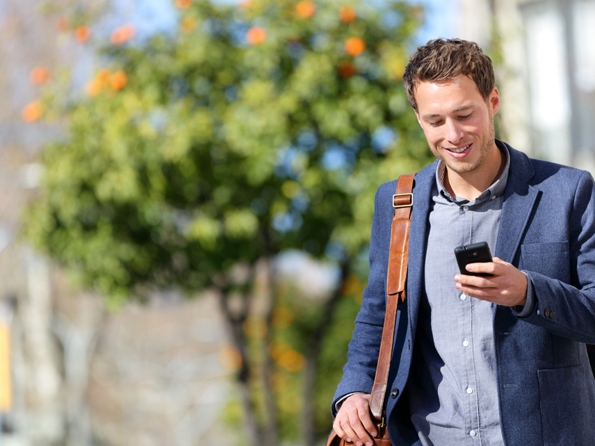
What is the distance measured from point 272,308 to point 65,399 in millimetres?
21583

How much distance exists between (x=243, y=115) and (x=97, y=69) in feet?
7.45

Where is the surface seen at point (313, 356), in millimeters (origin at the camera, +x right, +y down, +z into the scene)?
(177, 1440, 17736)

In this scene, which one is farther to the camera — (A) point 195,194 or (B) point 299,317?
(B) point 299,317

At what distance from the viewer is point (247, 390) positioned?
17.5 m

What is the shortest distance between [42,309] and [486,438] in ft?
114

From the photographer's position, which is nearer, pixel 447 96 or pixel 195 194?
pixel 447 96

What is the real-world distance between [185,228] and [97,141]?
1.32 meters

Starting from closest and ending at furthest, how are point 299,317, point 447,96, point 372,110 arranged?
1. point 447,96
2. point 372,110
3. point 299,317

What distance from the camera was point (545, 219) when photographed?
13.3 ft

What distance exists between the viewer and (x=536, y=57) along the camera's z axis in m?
21.4

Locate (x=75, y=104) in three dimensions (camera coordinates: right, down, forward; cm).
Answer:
(-224, -119, 1650)

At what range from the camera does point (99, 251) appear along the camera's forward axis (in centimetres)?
1553

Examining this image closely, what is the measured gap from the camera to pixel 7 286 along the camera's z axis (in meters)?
38.4

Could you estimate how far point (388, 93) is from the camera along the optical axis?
14.4 meters

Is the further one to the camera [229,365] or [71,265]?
[229,365]

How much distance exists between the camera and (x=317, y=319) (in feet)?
103

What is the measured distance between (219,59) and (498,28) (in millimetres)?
2707

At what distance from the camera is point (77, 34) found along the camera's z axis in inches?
633

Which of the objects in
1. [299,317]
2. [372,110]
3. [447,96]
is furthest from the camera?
[299,317]

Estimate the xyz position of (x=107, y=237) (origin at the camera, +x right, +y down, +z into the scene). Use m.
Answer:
(-1.82, 0.14, 15.72)

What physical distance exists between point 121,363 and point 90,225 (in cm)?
4364

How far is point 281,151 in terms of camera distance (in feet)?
46.5
